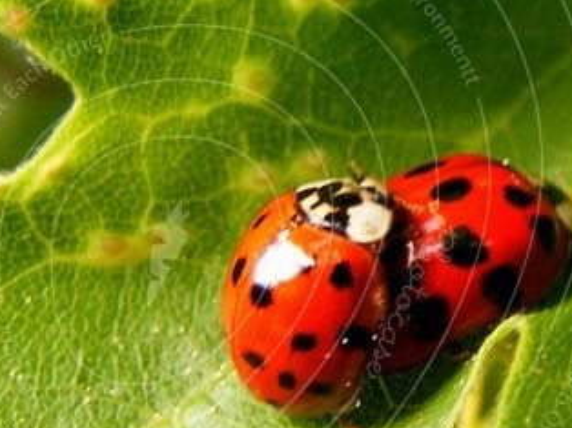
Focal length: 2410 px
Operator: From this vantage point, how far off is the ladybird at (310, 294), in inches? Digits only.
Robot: 2.8
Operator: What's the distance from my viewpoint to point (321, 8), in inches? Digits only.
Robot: 2.7
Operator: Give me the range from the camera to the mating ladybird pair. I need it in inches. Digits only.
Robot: 2.9
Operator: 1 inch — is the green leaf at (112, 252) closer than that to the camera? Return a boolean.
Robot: false
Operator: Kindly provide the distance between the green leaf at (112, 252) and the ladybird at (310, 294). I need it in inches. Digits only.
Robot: 0.2
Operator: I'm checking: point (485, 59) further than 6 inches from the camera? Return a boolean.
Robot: false
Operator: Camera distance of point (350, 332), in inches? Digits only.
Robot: 2.8
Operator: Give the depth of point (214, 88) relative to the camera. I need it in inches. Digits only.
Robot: 2.7
